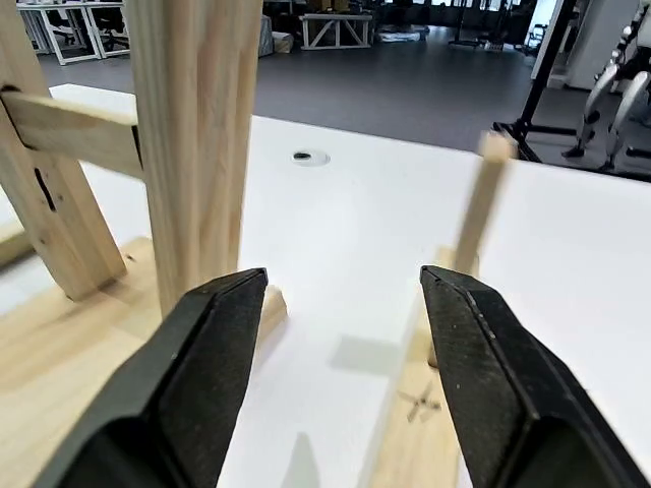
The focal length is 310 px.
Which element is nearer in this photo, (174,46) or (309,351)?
(174,46)

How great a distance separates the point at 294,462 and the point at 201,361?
126mm

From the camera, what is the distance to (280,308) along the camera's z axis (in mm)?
223

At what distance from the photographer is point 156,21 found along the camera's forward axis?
8.8 centimetres

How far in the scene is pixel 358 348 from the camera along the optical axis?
8.34 inches

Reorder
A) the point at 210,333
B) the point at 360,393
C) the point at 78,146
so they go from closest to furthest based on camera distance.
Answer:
the point at 210,333
the point at 78,146
the point at 360,393

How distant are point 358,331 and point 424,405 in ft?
0.225

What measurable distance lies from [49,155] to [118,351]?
0.118m

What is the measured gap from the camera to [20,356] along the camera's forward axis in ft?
0.599

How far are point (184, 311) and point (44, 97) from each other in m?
0.164

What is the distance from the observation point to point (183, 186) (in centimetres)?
11.4

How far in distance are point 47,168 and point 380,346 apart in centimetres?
22.7

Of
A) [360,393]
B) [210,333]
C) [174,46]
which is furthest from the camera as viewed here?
[360,393]

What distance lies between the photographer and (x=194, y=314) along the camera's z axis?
66mm

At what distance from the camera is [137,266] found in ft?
0.793

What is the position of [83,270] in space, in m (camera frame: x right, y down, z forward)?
(-0.174, 0.008, 0.211)

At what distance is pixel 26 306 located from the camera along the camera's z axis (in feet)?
0.688

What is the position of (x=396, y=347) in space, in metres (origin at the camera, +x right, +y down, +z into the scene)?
(0.040, 0.061, 0.213)

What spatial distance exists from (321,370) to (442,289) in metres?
0.135

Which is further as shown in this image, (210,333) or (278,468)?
(278,468)

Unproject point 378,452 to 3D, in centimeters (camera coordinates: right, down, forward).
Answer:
(1.9, 9.3, 14.8)

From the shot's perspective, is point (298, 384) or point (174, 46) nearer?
point (174, 46)

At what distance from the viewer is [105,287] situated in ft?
0.739
